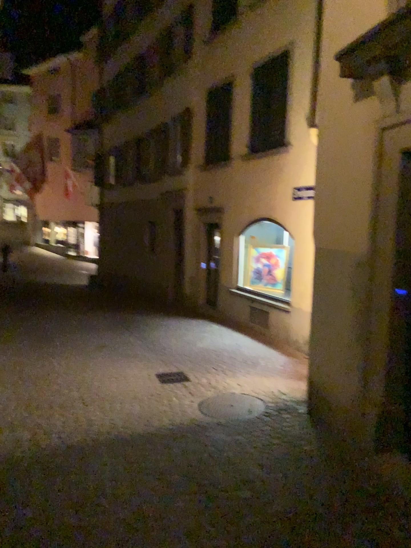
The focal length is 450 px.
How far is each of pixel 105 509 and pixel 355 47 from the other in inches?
143

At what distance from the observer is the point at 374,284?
3.52 metres

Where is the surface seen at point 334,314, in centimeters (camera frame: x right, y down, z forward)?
(117, 42, 410)

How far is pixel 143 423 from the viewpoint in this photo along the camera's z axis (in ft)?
13.8

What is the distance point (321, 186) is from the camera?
4348mm

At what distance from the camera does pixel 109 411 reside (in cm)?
450

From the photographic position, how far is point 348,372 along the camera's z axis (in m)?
3.85

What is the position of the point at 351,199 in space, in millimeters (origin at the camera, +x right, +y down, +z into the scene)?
(1238, -583, 3842)

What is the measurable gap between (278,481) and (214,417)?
1.26m

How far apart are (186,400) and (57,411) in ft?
4.28

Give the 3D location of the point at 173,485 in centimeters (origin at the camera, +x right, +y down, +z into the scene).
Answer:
(-22, 150, 313)

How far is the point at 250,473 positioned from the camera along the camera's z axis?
11.0 feet

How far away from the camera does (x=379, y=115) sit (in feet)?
11.3

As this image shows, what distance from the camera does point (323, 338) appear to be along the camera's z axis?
428 cm

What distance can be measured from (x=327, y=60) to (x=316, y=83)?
0.27 m

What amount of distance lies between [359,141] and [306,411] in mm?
2609

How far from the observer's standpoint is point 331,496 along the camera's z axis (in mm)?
3033

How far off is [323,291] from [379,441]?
1387 mm
